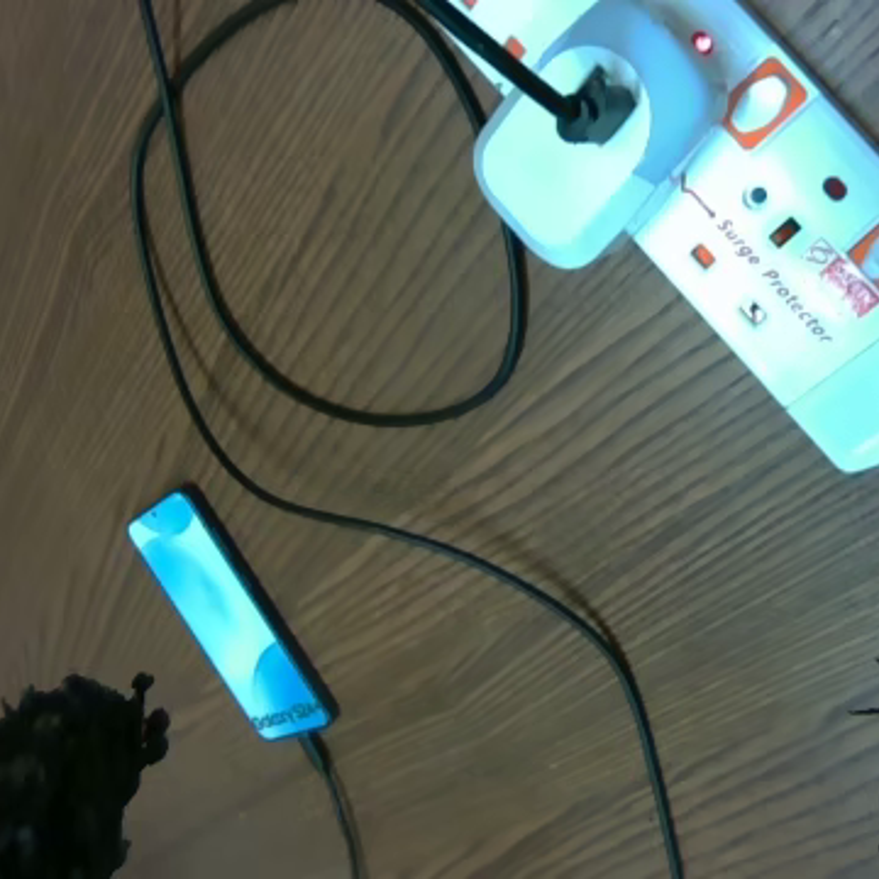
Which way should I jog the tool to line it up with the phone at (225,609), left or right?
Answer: left
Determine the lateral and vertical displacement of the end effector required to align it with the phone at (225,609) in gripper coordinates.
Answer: 17.3 cm to the left, 20.6 cm down
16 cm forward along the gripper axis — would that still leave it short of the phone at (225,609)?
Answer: yes
